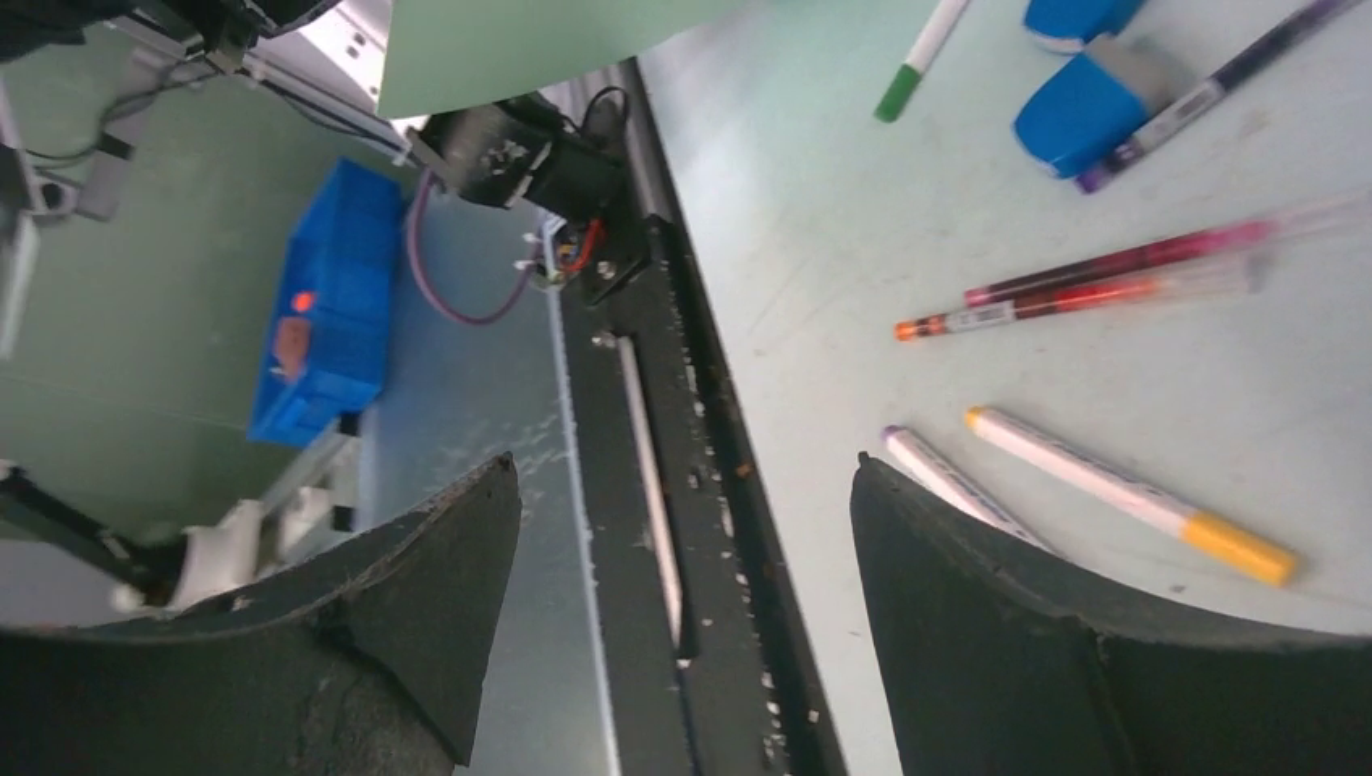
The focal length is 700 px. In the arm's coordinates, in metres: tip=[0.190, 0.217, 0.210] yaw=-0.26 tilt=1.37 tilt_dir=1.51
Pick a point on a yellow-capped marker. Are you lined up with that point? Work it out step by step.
Yellow-capped marker: at (1202, 529)
Going straight down, the gripper lands at: (1030, 568)
Offset right in the image ≈ 0.063 m
Offset up in the image ≈ 0.007 m
Image right, in the arm's axes = (cos(yaw), sin(yaw)) = (cos(-0.26), sin(-0.26)) = (0.966, -0.257)
Image up, in the arm's axes = (-sin(yaw), cos(yaw)) = (0.257, 0.966)
Move = offset right · image right + offset up · image up = 0.063 · (0.966, -0.257) + 0.007 · (0.257, 0.966) = (0.063, -0.009) m
Target = tip + move = (0.190, 0.217) + (0.063, -0.009) = (0.253, 0.208) m
Distance to move = √(0.063² + (-0.009)²) = 0.064 m
Lined up (within 0.02 m)? 0.064 ≥ 0.02, so no
